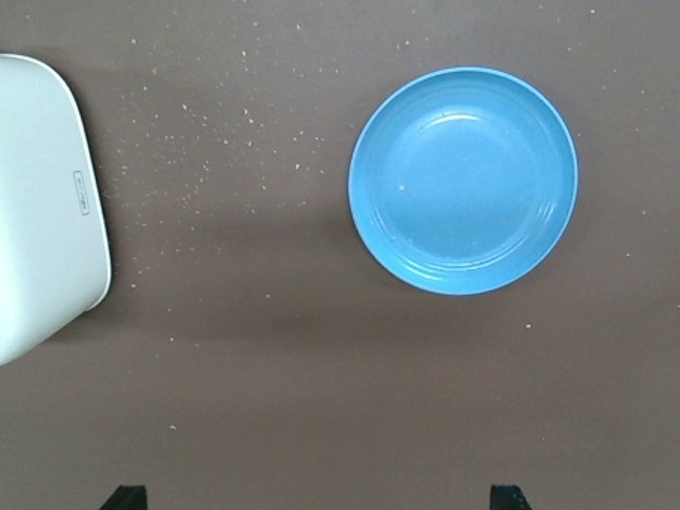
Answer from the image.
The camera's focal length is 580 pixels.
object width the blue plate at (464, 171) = 196 mm
